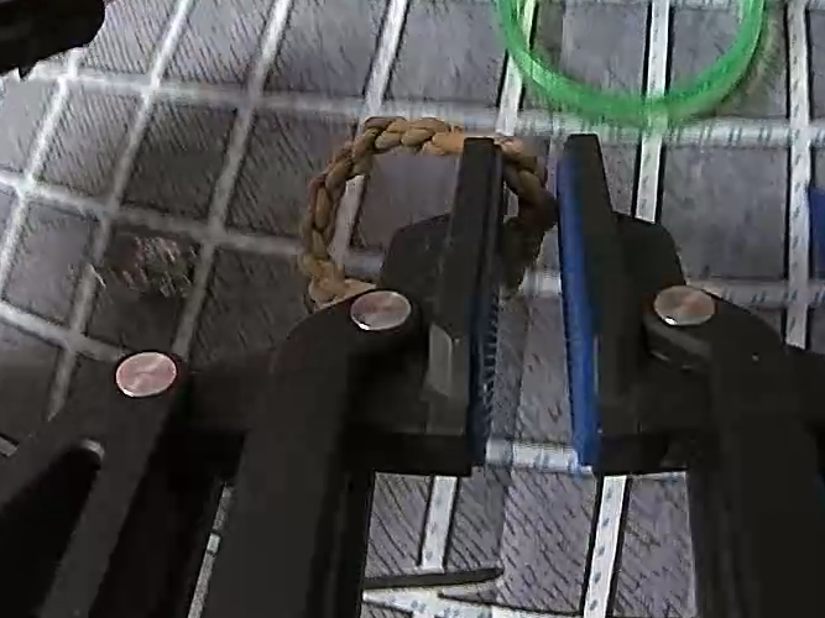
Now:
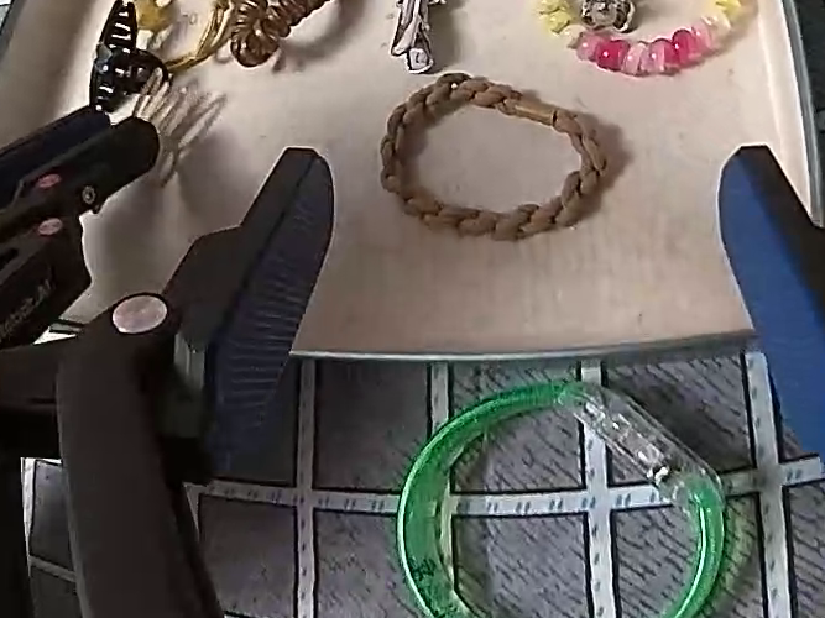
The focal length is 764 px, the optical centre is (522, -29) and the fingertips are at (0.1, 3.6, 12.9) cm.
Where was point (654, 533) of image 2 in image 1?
[703, 26]
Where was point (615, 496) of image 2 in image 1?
out of view
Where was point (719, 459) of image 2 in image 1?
out of view
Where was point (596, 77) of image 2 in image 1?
out of view
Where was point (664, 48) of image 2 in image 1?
out of view
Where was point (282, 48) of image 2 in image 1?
out of view
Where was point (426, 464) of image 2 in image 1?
out of view
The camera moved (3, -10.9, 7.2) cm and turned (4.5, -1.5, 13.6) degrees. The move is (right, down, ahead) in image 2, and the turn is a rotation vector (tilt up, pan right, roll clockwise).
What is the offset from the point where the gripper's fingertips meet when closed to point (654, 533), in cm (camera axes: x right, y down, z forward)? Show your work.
Same point in image 1: (703, 26)
Lens distortion: too large to triangulate
Depth ≈ 13.5 cm
Right of the camera ≈ 3.0 cm
Down from the camera ≈ 12.6 cm
Offset = (right, down, depth) − fingertips = (3.0, 12.6, 13.5) − (0.1, 3.6, 12.9) = (2.9, 9.0, 0.6) cm
Between the fingers? no
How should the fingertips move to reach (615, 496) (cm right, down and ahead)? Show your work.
Same point in image 1: out of view, so can't triangulate
Depth ≈ 14.3 cm
Right of the camera ≈ 2.1 cm
Down from the camera ≈ 12.0 cm
Offset = (right, down, depth) − fingertips = (2.1, 12.0, 14.3) − (0.1, 3.6, 12.9) = (2.0, 8.4, 1.4) cm
Between the fingers? no
